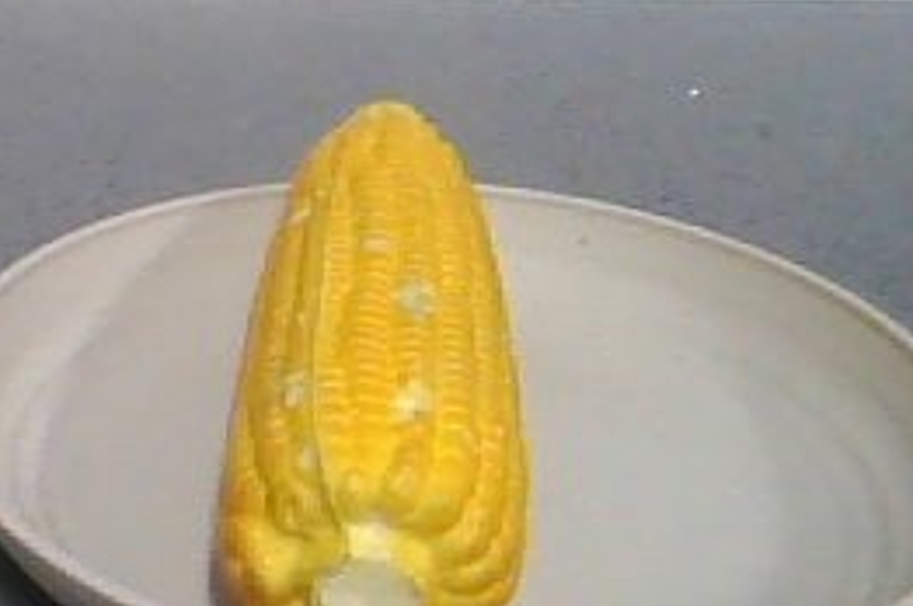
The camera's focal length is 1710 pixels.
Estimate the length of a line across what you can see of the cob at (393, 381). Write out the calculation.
Real size ≈ 5.0 cm
Edge pixels: (240, 360), (516, 399)
Size in pixels = √((516 - 240)² + (399 - 360)²) = 279 px
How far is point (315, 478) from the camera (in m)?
0.27
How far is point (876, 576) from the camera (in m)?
0.29
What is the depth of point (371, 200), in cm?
34.0
